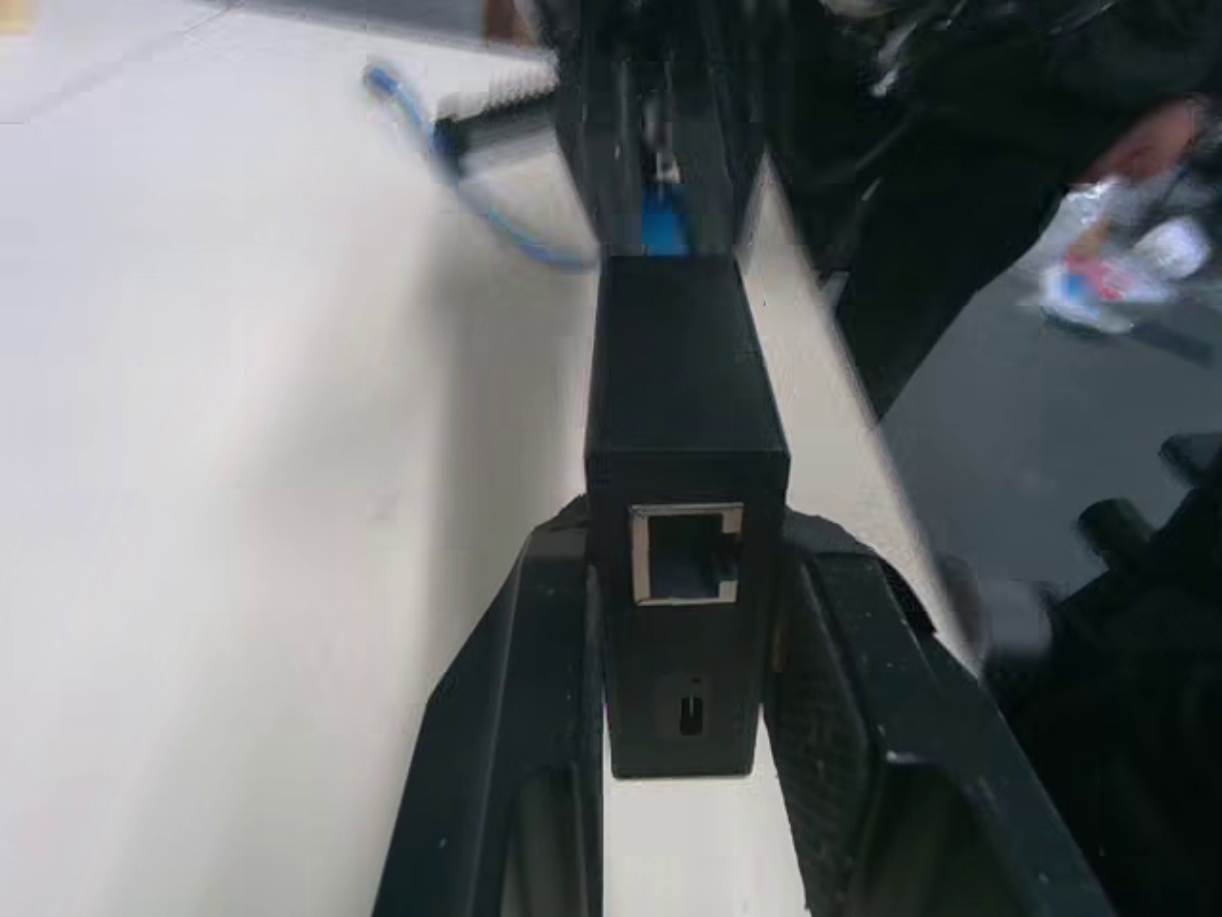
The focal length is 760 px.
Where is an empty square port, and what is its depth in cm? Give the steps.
Position in the image: (686, 551)
Edges: (632, 554), (739, 554)
Span in the image = 739 − 632 = 107 px
Real span ≈ 1.1 cm
Depth = focal length × real span ÷ span in the image = 760 × 1.1 ÷ 107 = 7.8 cm
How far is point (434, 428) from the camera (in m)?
0.23
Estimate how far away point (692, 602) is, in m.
0.08
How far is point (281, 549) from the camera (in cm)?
19.0
